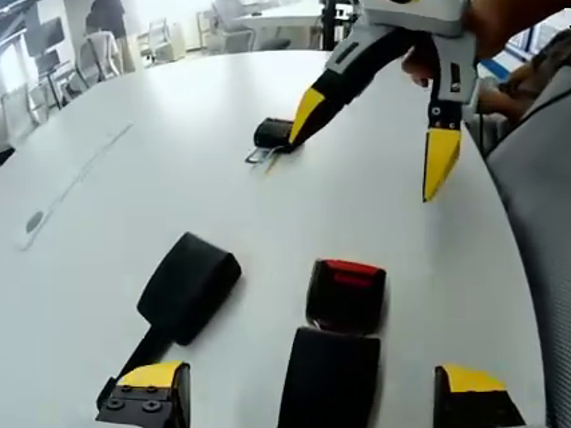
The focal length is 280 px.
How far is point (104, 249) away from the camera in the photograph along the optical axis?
250mm

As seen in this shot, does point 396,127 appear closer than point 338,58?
No

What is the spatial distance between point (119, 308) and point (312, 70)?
1.823 ft

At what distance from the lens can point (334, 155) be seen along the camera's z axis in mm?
316

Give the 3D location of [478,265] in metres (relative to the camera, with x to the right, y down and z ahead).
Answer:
(0.163, 0.042, 0.198)

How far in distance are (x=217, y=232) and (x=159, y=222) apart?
68 mm

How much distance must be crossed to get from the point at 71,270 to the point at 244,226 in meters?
0.20

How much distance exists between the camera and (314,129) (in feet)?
0.72

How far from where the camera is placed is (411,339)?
16.6 cm

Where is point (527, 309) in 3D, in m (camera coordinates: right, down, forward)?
(0.199, 0.077, 0.161)

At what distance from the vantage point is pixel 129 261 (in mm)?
237

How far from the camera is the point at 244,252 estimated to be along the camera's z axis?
0.764 feet

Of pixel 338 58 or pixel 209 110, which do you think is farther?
pixel 209 110

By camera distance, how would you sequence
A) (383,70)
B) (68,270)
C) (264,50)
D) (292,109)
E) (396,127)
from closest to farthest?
(68,270)
(396,127)
(292,109)
(383,70)
(264,50)

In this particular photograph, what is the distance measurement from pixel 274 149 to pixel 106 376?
287 millimetres

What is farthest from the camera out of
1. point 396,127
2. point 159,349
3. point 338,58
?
point 396,127

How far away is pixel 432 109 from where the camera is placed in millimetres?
165

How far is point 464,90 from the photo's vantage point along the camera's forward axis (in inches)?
5.92

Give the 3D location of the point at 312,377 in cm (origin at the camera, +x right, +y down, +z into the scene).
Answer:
(1.3, 8.6, 13.1)

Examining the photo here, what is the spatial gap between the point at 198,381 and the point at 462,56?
0.943 ft

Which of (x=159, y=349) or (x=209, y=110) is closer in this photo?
(x=159, y=349)

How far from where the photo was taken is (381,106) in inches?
16.02

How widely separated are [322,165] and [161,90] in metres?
0.49
